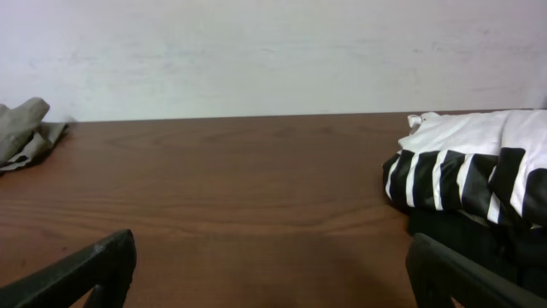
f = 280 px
Query: Answer this for the image: the point at 300,55 closer to the camera than the point at 198,252? Return JSON.
Result: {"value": false}
Query: Answer this for the image: the point at 387,286 closer to the camera than the point at 379,240? Return JSON.
Result: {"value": true}
Query: Answer this for the image: the point at 260,279 closer to the camera than the point at 315,52? Return JSON.
Result: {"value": true}
Query: What distance separates the point at 48,228 from the camera, in millimetres? Return JSON.
Result: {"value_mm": 348}
Query: How far is the point at 387,286 located from the point at 48,228, in millimetres? Return JSON.
Result: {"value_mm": 404}
Query: What distance separates the point at 198,252 from the point at 315,52, in millimetres? Return JSON.
Result: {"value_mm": 431}
